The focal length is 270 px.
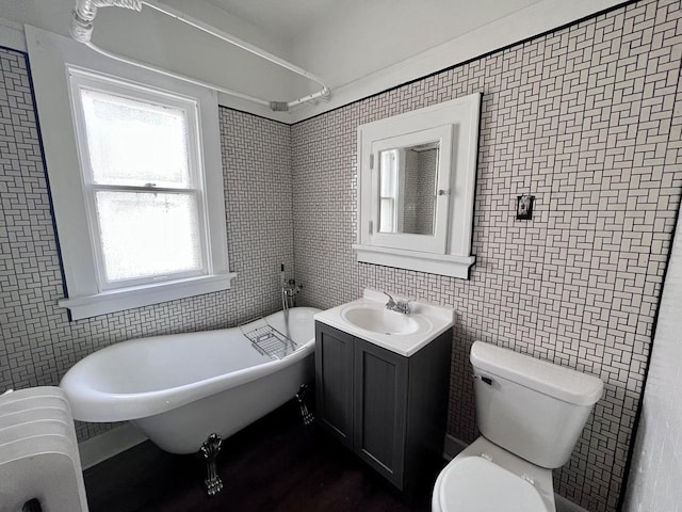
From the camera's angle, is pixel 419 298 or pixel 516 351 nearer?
pixel 516 351

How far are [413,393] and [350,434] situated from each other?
542 mm

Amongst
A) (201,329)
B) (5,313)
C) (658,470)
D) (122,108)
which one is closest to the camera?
(658,470)

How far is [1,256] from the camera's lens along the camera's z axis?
4.41 feet

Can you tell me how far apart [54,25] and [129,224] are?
1046 mm

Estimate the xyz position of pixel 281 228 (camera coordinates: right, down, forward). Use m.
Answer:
(-0.54, -0.25, 2.49)

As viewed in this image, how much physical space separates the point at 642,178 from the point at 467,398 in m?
1.32

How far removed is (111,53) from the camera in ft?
4.89

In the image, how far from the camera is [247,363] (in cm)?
210

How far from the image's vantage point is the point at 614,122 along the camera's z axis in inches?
42.0

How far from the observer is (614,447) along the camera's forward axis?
1.17 m

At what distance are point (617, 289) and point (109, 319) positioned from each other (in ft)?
8.68

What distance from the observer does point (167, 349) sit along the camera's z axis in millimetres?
1832

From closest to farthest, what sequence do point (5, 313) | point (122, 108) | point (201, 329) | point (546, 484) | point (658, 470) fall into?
point (658, 470), point (546, 484), point (5, 313), point (122, 108), point (201, 329)

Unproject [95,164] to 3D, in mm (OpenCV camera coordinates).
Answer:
(-1457, -541, 1609)

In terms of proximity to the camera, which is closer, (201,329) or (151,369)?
(151,369)

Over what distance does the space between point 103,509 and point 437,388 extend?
182 centimetres

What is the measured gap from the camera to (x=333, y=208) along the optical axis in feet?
7.08

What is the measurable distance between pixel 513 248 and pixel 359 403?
3.79ft

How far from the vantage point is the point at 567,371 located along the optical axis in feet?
3.93

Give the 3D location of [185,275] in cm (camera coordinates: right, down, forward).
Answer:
(-114, 15, 200)

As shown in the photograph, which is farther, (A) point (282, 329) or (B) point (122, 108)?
(A) point (282, 329)

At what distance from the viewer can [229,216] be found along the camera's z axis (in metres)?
2.13
